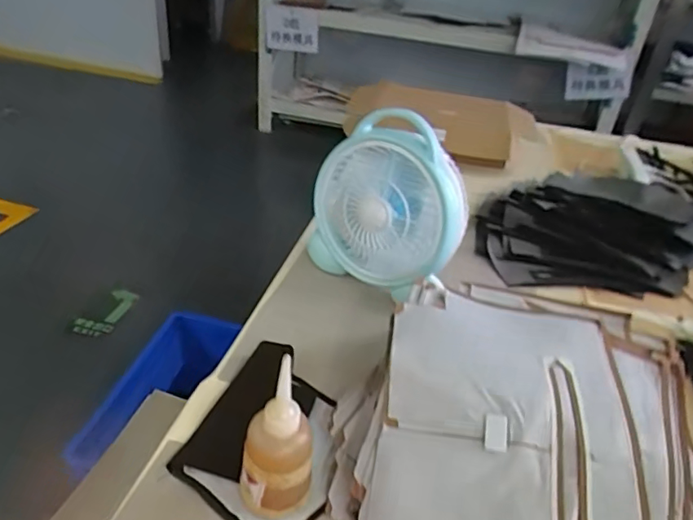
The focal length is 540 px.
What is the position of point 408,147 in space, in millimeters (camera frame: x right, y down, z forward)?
(78, -141, 680)

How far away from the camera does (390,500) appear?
0.484 meters

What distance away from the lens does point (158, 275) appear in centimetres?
225.4

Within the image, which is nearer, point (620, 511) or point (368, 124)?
point (620, 511)

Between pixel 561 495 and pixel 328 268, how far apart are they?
0.443 metres

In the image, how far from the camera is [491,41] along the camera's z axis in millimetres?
2505

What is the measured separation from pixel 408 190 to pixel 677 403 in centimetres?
38.9

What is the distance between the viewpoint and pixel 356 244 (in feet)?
2.460

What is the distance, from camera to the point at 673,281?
836 millimetres

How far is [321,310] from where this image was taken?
737mm

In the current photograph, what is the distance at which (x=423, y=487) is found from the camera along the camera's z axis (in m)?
0.484

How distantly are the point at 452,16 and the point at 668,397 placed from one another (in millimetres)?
2337

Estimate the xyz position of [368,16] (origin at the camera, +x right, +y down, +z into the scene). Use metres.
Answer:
(0.106, -1.191, 2.645)

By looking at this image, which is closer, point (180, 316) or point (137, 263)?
point (180, 316)

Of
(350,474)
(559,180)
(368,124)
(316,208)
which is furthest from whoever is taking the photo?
(559,180)

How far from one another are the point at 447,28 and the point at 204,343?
181.4 centimetres

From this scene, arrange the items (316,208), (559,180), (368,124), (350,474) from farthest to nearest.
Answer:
(559,180)
(316,208)
(368,124)
(350,474)

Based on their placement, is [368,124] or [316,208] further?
[316,208]

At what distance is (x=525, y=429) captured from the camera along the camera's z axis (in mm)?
492

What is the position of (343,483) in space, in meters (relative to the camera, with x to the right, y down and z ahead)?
(-0.003, 0.214, 0.516)

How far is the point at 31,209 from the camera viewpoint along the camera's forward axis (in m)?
2.144

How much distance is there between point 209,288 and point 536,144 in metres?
1.516

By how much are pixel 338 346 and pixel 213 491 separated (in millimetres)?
232
